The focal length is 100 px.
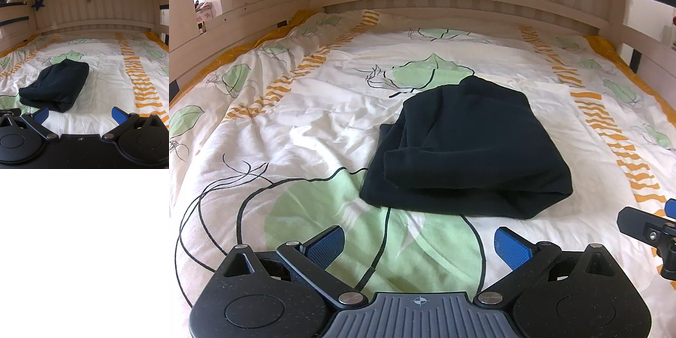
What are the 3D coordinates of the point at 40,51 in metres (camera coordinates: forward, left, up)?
(0.870, 0.444, 0.339)

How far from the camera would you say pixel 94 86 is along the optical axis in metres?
0.350

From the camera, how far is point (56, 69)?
295 mm

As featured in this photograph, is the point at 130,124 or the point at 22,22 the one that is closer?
the point at 130,124

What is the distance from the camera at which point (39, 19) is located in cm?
120.6

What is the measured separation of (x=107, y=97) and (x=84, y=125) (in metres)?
0.119

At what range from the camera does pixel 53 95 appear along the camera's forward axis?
22.5cm

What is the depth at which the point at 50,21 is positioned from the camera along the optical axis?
1.215 m

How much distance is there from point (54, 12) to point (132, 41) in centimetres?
117.3

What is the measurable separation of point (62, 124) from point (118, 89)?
0.694 feet

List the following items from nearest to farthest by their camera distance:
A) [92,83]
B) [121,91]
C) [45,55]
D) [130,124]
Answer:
[130,124]
[121,91]
[92,83]
[45,55]

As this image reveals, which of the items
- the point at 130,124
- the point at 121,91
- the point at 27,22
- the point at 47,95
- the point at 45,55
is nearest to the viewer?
the point at 130,124

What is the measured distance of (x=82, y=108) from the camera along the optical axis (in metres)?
0.270

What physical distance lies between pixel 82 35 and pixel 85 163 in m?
1.277

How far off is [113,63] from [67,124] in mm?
389

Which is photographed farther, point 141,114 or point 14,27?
point 14,27

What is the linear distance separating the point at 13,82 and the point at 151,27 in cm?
160.2

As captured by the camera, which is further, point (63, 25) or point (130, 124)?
point (63, 25)

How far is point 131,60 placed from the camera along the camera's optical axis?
0.487 metres

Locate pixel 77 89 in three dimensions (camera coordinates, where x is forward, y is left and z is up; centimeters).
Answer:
(26.2, 1.9, -1.4)

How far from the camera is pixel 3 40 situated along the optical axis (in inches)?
30.49

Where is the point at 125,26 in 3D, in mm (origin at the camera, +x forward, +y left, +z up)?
(1057, -558, 786)

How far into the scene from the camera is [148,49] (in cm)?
60.1
